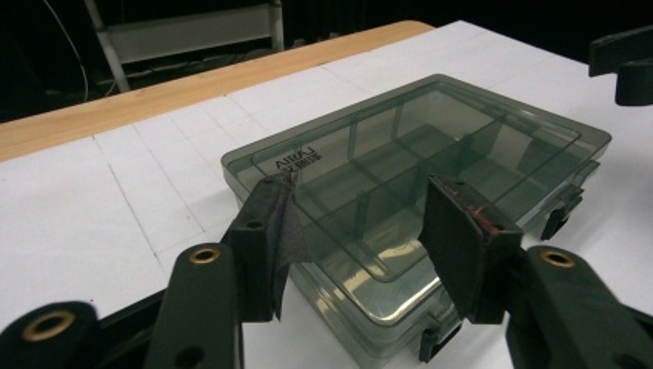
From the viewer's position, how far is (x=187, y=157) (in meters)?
0.259

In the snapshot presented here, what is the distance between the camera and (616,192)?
0.811 feet

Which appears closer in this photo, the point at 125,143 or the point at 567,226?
the point at 567,226

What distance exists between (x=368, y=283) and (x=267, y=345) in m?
0.062

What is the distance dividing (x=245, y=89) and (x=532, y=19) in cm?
81.5

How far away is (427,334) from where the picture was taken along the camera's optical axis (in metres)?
0.139

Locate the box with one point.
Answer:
(430,145)

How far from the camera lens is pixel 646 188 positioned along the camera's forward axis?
0.252m

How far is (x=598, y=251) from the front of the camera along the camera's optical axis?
0.207m

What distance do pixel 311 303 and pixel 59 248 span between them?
153 millimetres

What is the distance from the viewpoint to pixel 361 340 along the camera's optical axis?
0.129 metres

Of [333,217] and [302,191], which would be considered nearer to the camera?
[333,217]

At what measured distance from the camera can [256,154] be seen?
0.196 meters

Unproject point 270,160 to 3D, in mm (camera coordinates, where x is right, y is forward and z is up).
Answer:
(-34, 204, 14)

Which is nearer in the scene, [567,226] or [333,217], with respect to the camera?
[333,217]

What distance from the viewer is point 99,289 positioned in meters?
0.177

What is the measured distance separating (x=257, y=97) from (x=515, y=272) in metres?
0.299

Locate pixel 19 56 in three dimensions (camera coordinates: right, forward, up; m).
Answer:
(-1.029, 1.115, 0.432)
